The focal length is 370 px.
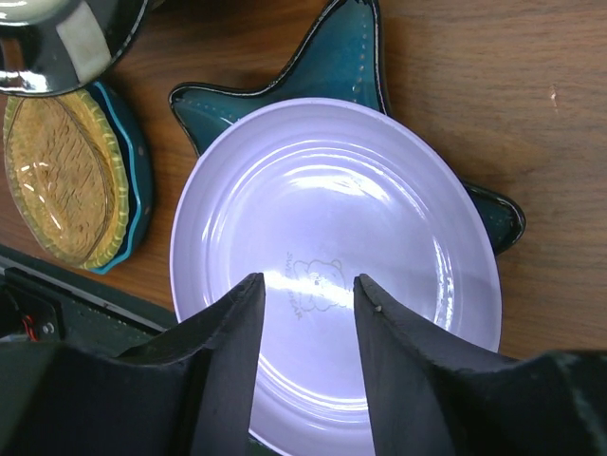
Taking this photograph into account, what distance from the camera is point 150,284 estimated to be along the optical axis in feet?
1.200

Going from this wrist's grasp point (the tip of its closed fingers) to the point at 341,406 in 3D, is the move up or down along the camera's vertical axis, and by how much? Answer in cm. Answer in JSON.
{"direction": "down", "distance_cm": 8.3}

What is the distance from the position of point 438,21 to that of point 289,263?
156mm

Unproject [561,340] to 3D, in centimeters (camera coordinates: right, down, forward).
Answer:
(13.9, 5.9, 20.5)

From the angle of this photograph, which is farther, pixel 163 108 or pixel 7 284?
pixel 7 284

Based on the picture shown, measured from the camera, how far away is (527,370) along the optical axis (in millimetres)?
36

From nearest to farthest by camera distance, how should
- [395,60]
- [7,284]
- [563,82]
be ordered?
1. [563,82]
2. [395,60]
3. [7,284]

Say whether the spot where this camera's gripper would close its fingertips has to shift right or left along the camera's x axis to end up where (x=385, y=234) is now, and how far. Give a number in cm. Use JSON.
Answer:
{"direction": "right", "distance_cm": 4.0}

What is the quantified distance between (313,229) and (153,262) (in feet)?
0.683

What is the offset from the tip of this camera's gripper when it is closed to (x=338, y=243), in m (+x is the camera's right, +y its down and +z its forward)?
(0.016, -0.012, 0.060)

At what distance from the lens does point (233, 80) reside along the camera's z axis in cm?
26.1

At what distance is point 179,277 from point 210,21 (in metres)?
0.178

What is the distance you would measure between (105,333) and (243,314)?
1.293 ft

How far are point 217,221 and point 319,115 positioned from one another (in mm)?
103

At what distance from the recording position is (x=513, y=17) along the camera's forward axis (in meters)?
0.178

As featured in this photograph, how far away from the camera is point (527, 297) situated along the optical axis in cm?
20.7

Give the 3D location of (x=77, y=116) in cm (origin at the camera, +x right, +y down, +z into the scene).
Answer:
(-19.2, -9.6, 30.3)

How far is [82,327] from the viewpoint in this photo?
442 millimetres

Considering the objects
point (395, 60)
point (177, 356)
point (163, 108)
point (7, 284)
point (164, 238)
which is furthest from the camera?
point (7, 284)

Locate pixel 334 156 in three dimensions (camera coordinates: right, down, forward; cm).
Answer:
(1.2, -4.1, 19.9)

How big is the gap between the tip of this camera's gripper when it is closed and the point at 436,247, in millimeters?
68

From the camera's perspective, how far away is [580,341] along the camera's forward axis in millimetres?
200

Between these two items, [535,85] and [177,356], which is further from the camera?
[535,85]

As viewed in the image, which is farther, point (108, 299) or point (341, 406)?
point (108, 299)

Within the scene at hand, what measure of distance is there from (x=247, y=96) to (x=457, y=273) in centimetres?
15.2

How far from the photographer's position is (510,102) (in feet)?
0.615

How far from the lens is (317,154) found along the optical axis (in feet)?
0.669
